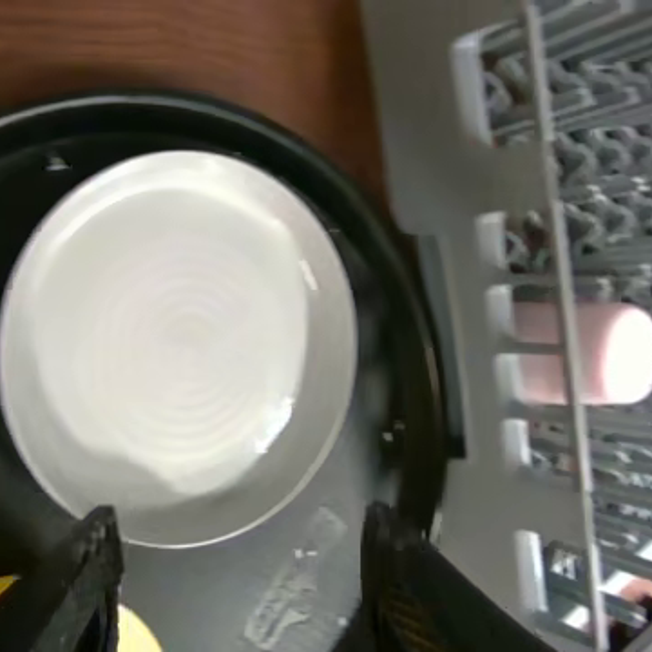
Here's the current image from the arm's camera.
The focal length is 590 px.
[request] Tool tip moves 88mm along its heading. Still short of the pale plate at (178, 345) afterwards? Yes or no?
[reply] Yes
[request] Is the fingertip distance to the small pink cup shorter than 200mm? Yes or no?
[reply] No
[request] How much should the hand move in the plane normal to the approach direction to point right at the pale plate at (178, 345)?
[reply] 33mm left, then 66mm down
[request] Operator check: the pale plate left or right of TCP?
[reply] left
